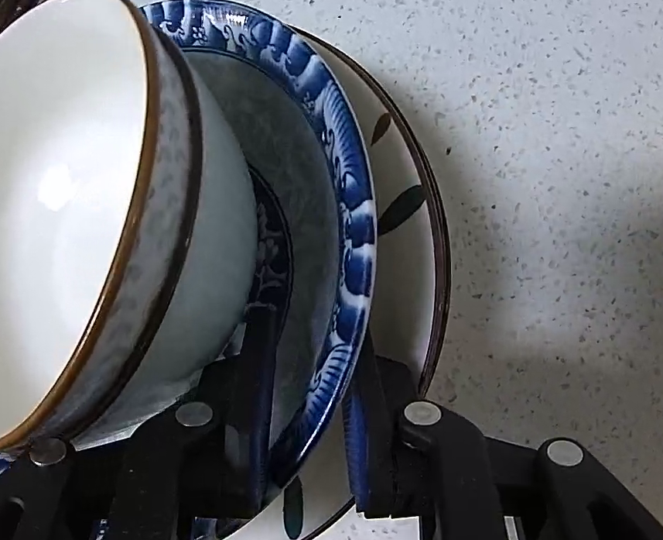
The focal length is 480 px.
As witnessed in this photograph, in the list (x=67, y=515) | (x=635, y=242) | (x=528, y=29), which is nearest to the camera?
(x=67, y=515)

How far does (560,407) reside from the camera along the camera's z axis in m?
0.163

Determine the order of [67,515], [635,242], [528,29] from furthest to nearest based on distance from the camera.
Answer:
[528,29] → [635,242] → [67,515]

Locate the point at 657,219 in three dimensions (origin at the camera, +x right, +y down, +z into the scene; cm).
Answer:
(13.6, -1.5, 16.2)

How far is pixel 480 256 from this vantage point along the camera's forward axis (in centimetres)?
18.4

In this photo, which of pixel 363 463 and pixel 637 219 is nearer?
pixel 363 463

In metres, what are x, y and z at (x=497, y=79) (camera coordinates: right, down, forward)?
(0.076, -0.083, 0.193)

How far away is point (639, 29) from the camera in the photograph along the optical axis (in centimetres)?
17.7

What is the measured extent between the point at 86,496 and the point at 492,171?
0.592ft

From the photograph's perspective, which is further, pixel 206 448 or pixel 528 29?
pixel 528 29

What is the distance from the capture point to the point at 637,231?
16.5 centimetres

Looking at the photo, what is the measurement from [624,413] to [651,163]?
0.103 m

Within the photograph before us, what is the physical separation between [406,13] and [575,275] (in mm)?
149

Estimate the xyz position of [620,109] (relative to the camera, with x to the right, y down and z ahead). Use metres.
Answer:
(0.132, -0.066, 0.176)

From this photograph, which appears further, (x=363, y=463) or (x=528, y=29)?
(x=528, y=29)

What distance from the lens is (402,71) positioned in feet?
0.679

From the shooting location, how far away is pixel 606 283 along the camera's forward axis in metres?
0.166

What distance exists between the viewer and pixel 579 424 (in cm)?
15.9

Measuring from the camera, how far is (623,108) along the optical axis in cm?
17.6

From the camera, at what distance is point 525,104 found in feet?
0.615

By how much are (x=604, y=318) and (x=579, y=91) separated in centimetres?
10.0

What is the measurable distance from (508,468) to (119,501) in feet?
0.207

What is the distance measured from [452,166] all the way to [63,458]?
17.6cm
